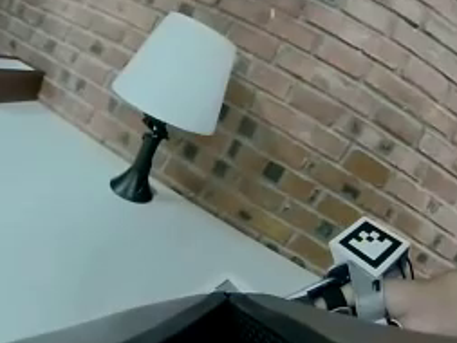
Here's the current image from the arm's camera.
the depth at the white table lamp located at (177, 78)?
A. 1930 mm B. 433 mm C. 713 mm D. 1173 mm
B. 433 mm
